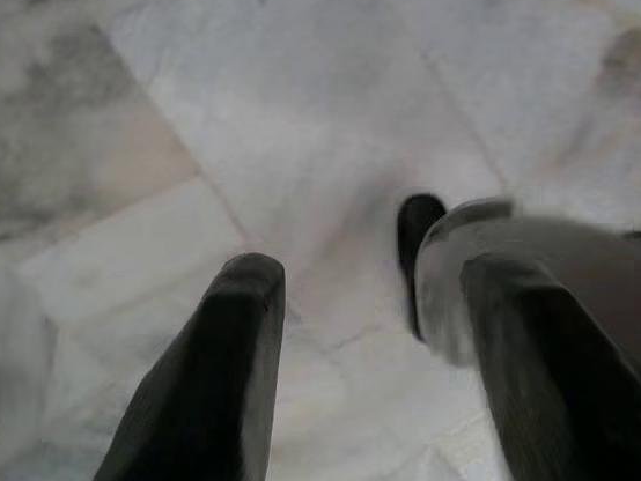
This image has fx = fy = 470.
Query: How far does the surface at (x=110, y=71) lie from the point of view of this shot? Measure in cm. No need to be exact.
Result: It's 62 cm away.
Query: Next: the surface at (x=273, y=360) or the surface at (x=101, y=301), which is closer to the camera?
Result: The surface at (x=273, y=360) is in front.
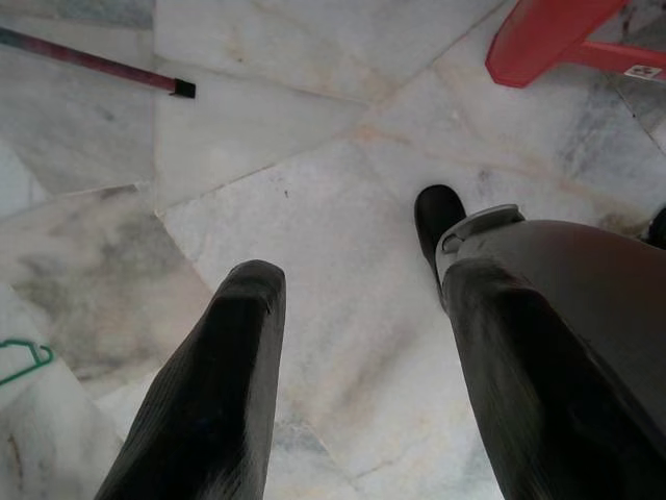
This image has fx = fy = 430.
Query: How far does the surface at (x=575, y=344) lie from the point of view of this shot? Measure in cm. No need to be exact.
Result: It's 6 cm away.
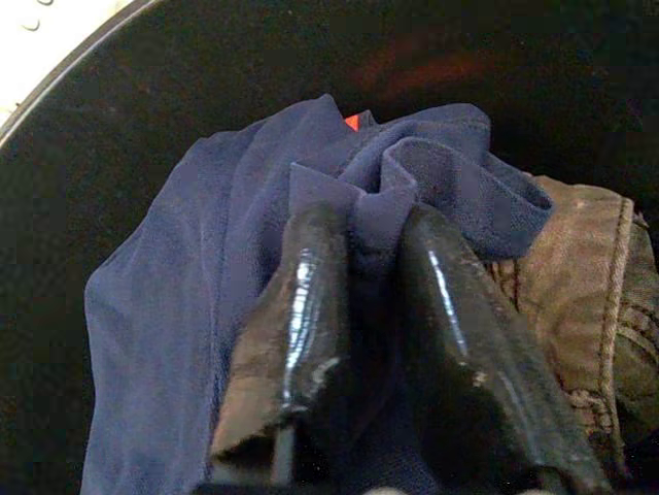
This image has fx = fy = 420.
Query: How far does the surface at (x=133, y=344) lie from the point of view of this shot? Measure in cm. No need to be exact.
Result: It's 16 cm away.
